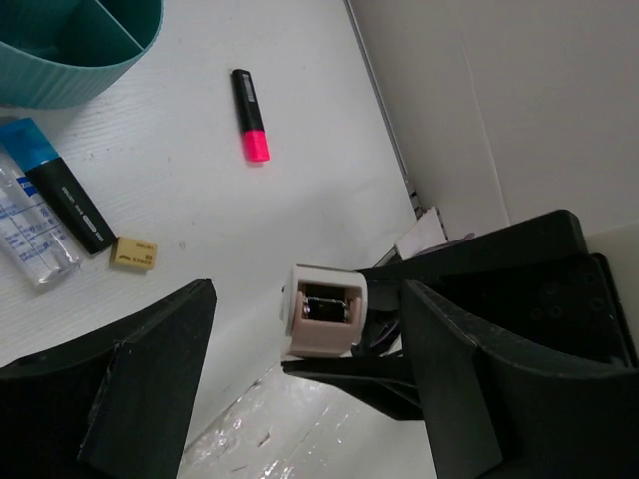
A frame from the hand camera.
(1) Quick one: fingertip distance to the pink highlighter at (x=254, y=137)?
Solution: 323mm
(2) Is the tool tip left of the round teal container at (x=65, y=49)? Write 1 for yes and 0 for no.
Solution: 0
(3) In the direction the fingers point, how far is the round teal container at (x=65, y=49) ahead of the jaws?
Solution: 203mm
